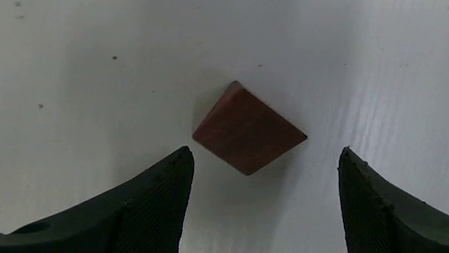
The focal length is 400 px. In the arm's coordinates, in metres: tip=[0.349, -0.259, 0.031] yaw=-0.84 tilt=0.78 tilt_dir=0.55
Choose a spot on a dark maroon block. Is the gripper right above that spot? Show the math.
Dark maroon block: pixel (244, 133)
Where the gripper would land: (260, 152)
Error right in the image ≈ -0.007 m
Error up in the image ≈ 0.007 m
Image right, in the arm's axes = (cos(yaw), sin(yaw)) = (cos(-0.84), sin(-0.84)) = (0.667, -0.745)
Image up, in the arm's axes = (-sin(yaw), cos(yaw)) = (0.745, 0.667)
Move = error right × image right + error up × image up = -0.007 × (0.667, -0.745) + 0.007 × (0.745, 0.667) = (0.001, 0.010) m
Goal = tip + move = (0.349, -0.259) + (0.001, 0.010) = (0.350, -0.249) m
Length of the move = √(0.001² + 0.010²) = 0.010 m
Lined up (within 0.02 m)? 0.010 < 0.02, so yes
